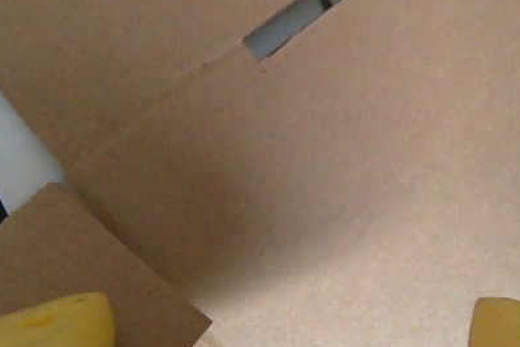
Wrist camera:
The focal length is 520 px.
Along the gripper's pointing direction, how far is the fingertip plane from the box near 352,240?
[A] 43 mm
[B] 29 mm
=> A
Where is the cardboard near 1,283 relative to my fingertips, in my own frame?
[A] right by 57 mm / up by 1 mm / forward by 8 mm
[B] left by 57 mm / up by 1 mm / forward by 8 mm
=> B
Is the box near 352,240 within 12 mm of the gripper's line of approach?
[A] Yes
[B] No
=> B
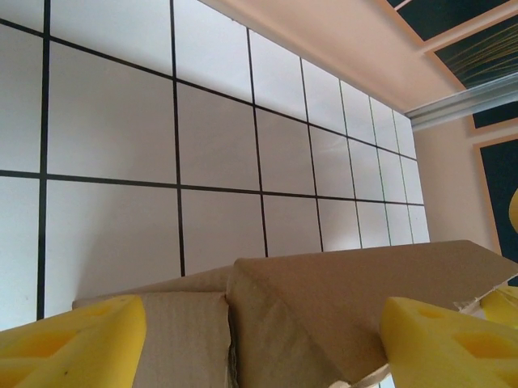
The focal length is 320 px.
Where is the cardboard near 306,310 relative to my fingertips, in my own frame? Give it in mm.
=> right by 13 mm / up by 1 mm / back by 1 mm
